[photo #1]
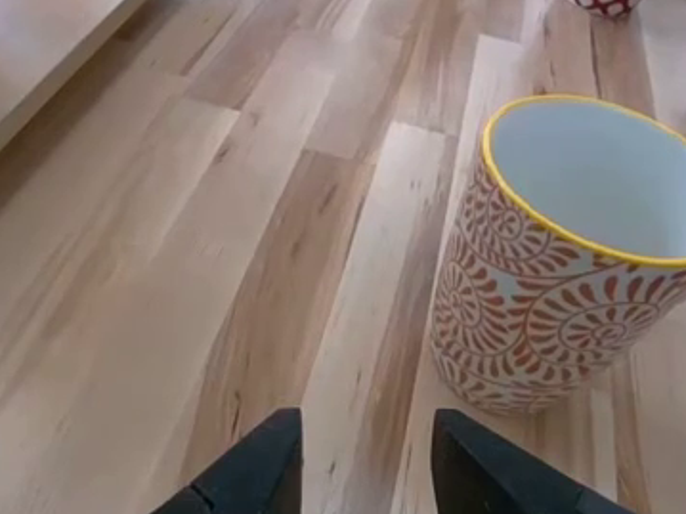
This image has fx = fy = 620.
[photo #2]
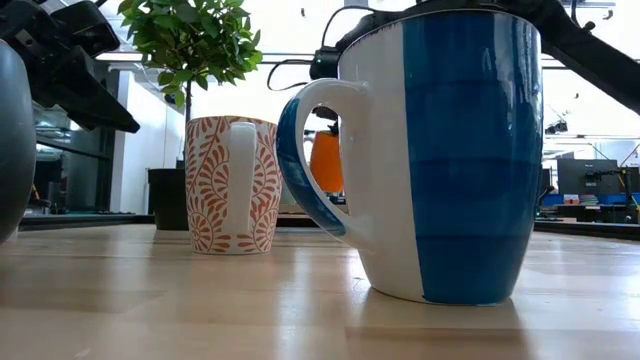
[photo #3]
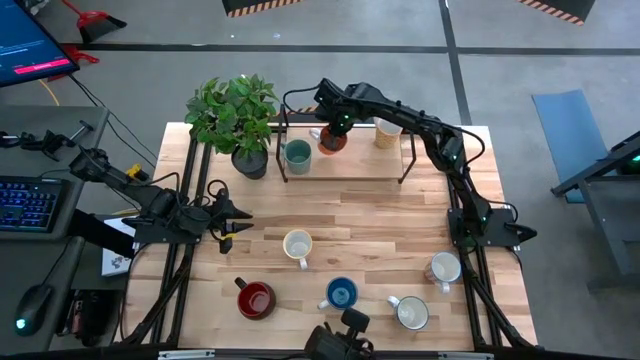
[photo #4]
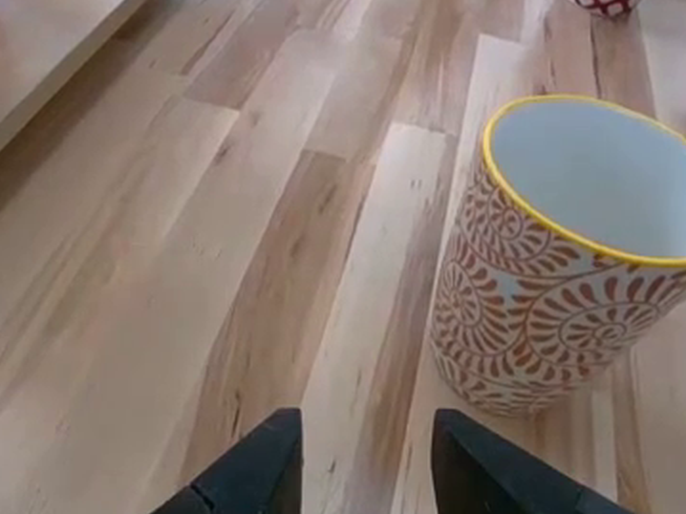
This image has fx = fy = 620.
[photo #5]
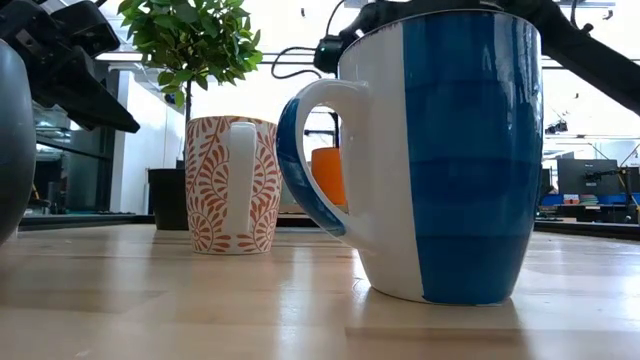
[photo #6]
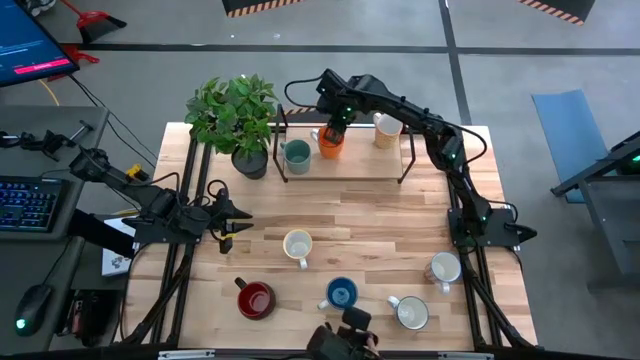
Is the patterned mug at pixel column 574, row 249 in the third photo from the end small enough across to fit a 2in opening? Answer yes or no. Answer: No.
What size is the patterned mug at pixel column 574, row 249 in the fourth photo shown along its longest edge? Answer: 4.7in.
